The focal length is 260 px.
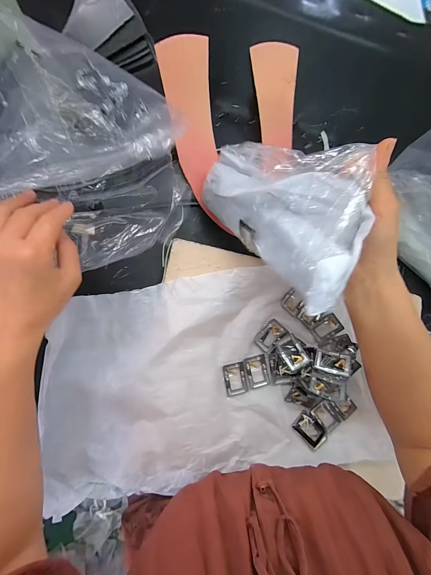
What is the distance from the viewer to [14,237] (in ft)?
0.713

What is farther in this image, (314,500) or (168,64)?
(168,64)

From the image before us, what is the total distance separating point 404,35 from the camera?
378mm

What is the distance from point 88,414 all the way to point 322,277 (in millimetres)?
312

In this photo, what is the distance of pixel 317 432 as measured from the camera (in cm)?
35.5

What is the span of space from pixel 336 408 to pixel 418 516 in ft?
0.439

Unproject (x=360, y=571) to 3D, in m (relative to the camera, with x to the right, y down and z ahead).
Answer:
(0.104, 0.204, 0.185)

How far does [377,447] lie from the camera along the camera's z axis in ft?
1.146

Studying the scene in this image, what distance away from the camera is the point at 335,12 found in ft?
1.209

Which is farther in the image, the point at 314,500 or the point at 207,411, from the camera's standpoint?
the point at 207,411

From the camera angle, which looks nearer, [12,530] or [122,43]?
[12,530]

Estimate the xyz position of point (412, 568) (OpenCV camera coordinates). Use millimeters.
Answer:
(144, 205, 188)

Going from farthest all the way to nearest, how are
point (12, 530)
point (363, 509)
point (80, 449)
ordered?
point (80, 449) → point (363, 509) → point (12, 530)

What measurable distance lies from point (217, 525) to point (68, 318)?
0.894 ft

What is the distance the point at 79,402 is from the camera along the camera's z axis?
0.316m

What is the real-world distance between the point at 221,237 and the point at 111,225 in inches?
5.83

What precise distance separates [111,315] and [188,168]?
0.226 meters

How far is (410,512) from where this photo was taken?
9.41 inches

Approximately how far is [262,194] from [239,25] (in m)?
0.269

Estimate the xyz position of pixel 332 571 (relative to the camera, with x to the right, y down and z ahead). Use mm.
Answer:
(82, 201, 182)

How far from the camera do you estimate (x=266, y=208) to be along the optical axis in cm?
27.5

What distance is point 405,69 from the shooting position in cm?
39.3

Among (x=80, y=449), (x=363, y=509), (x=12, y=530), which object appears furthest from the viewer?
(x=80, y=449)
